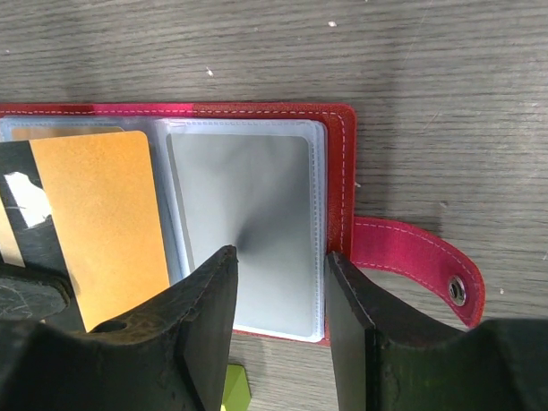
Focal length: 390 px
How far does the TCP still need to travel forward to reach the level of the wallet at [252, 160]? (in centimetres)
Looks like 2.0 centimetres.
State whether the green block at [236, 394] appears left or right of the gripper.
Pretty sure it's left.
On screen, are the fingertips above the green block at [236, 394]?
Yep.
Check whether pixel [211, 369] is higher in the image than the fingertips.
Nope.
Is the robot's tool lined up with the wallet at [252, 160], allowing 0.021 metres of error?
Nope.
